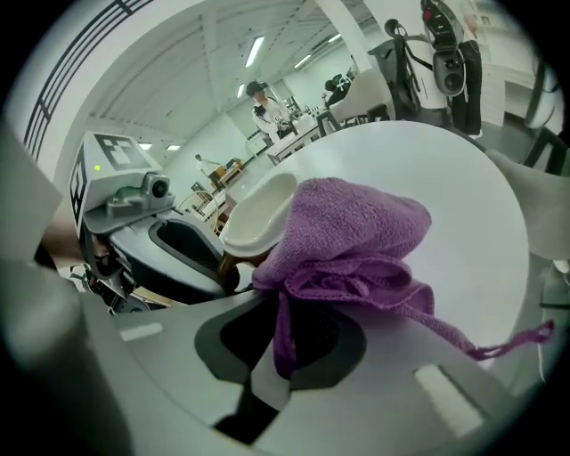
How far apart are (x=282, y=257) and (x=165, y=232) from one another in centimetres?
12.4

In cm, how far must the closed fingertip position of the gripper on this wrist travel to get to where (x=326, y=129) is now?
113.9

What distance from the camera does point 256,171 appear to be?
374.0 cm

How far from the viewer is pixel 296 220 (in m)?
0.087

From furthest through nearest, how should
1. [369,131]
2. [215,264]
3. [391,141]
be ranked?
[369,131] > [391,141] > [215,264]

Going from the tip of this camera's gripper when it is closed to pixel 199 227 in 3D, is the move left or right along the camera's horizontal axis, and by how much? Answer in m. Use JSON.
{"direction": "left", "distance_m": 0.092}

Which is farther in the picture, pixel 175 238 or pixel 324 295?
pixel 175 238

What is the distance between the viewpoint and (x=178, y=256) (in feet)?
0.290

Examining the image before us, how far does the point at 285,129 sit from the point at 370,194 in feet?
7.341

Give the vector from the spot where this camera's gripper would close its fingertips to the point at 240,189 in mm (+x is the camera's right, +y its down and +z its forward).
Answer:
(-1226, -965, 3419)

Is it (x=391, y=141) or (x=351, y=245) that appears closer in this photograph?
(x=351, y=245)

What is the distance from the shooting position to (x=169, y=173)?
12.115 feet

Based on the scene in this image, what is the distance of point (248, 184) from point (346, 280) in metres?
3.616

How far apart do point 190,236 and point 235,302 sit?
96mm

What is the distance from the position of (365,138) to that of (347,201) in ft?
0.856

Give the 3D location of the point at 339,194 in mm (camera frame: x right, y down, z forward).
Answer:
(34, -18, 80)

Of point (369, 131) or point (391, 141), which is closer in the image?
point (391, 141)

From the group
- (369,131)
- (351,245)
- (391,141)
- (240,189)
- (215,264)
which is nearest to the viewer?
(351,245)

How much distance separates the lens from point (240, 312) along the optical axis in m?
0.063

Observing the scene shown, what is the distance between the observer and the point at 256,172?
3684mm

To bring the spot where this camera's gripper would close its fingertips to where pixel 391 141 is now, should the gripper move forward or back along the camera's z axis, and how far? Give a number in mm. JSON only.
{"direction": "forward", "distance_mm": 79}

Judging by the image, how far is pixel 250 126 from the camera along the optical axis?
4155 millimetres

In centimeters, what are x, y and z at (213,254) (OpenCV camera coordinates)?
(-7.0, 3.1, 12.1)

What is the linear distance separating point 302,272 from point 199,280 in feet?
0.246

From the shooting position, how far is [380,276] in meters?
0.088

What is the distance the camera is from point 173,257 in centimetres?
8.4

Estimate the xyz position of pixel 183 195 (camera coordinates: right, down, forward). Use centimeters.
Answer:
(-365.0, -97.9, 416.0)
